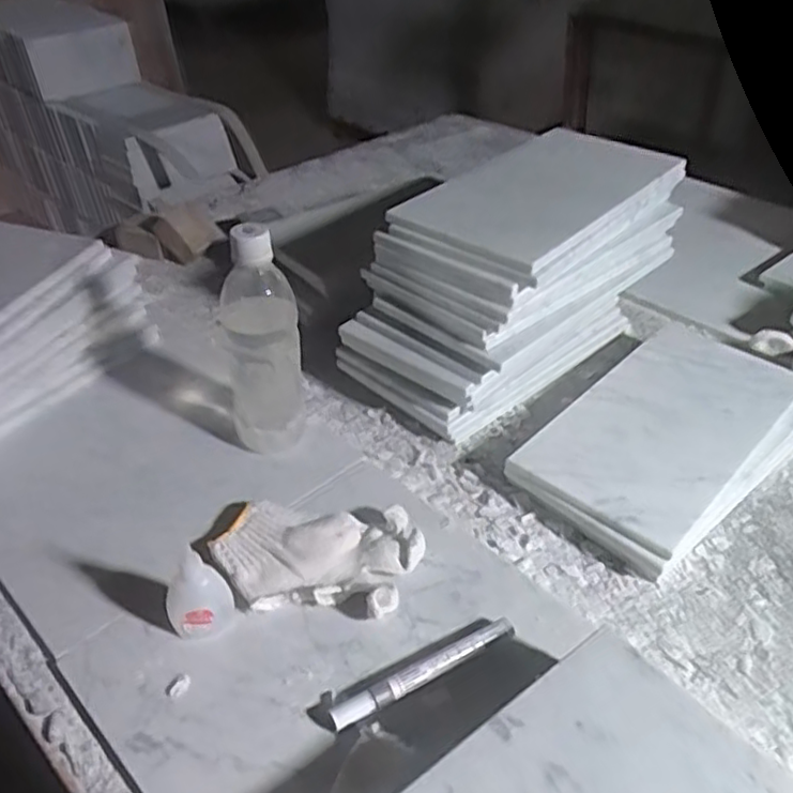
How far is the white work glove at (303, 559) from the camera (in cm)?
55.6
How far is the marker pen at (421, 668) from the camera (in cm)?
48.7
